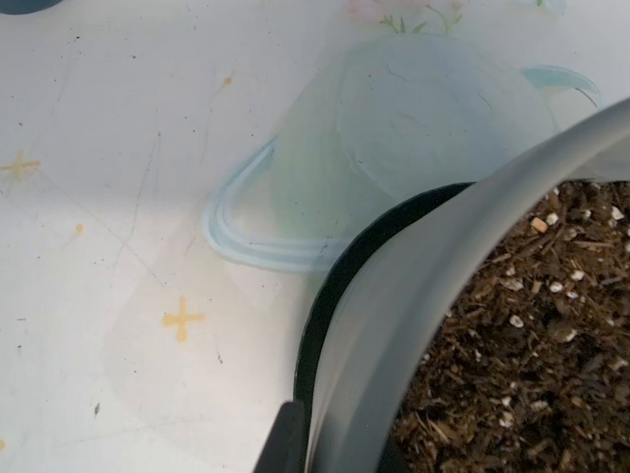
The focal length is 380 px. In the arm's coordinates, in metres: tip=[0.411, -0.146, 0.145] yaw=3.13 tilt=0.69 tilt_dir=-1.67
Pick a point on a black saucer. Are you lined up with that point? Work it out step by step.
Black saucer: at (324, 295)
Going straight down, the gripper lands at: (313, 333)
Error right in the picture ≈ 0.006 m
Error up in the picture ≈ 0.020 m
Picture right, in the arm's axes = (cos(yaw), sin(yaw)) = (cos(3.13), sin(3.13)) = (-1.000, 0.012)
Picture up, in the arm's axes = (-sin(yaw), cos(yaw)) = (-0.012, -1.000)
Move = error right × picture right + error up × picture up = 0.006 × (-1.000, 0.012) + 0.020 × (-0.012, -1.000) = (-0.006, -0.020) m
New position = tip + move = (0.411, -0.146) + (-0.006, -0.020) = (0.405, -0.166) m
Distance to move = √((-0.006)² + (-0.020)²) = 0.021 m
Lined up (within 0.02 m)? 0.021 ≥ 0.02, so no
